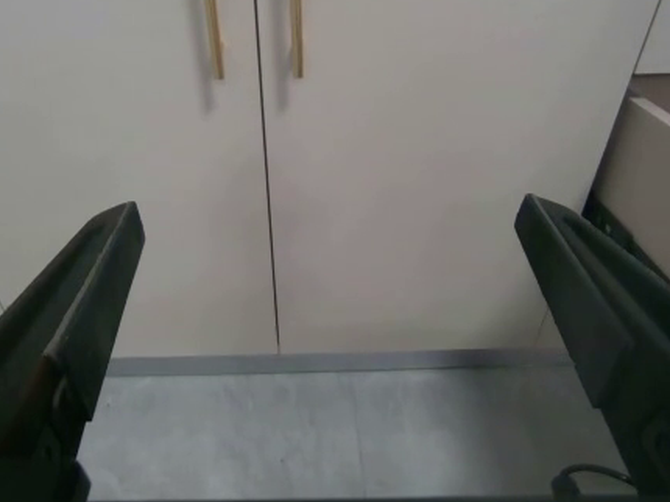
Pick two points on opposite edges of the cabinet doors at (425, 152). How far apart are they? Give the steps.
True size ≈ 39.1 cm
Opposite edges: (268, 152), (602, 152)
Size in the image = 602 - 268 = 334 px
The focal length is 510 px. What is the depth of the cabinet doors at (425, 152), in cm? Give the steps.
Distance = focal length · true size / size in the image = 510 · 39.1 / 334 = 59.7 cm
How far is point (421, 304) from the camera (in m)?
0.744
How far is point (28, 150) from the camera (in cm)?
59.0
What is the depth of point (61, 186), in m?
0.618
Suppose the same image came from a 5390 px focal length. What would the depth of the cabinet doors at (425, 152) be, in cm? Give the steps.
Distance = focal length · true size / size in the image = 5390 · 39.1 / 334 = 631.0 cm
